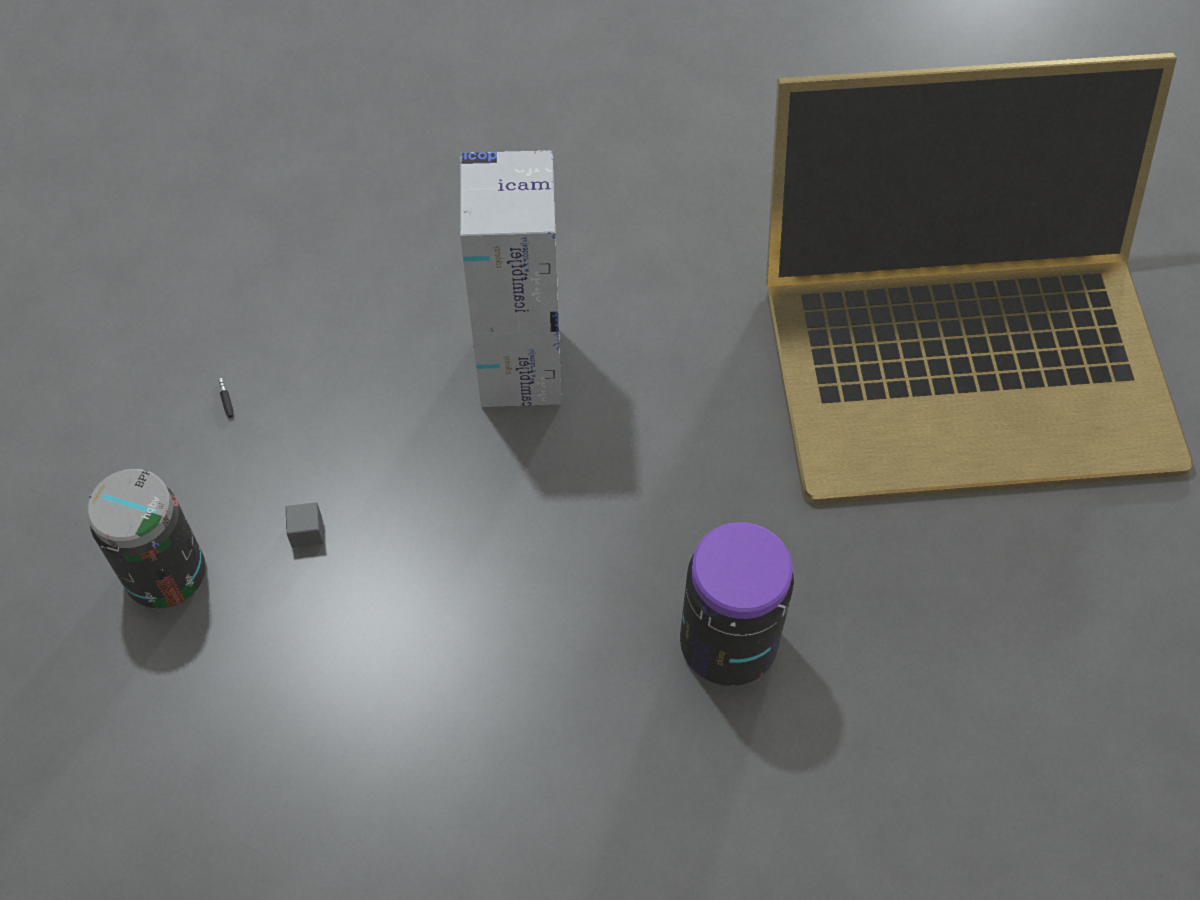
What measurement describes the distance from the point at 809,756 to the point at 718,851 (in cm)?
9.8

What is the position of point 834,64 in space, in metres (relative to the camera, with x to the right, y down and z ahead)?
(0.226, -0.371, 1.473)

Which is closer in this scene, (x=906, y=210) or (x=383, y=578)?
(x=383, y=578)

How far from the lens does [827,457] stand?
1.235m

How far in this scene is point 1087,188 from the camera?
1.283 metres

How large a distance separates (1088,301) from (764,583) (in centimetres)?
46.4

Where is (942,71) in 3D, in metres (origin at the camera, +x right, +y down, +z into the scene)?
(0.269, -0.297, 1.201)

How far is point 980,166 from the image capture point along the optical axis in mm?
1260

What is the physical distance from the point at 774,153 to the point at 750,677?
423 mm

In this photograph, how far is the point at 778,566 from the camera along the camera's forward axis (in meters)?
1.051

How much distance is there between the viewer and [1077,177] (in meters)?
1.275

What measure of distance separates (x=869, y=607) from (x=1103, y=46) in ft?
2.164

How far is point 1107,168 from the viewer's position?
1.271 metres

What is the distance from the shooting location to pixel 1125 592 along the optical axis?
46.74 inches

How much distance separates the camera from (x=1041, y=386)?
1269 millimetres

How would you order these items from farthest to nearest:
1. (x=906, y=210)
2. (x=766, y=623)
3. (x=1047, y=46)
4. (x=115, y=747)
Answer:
(x=1047, y=46)
(x=906, y=210)
(x=115, y=747)
(x=766, y=623)

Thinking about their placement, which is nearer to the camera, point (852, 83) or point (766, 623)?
point (766, 623)
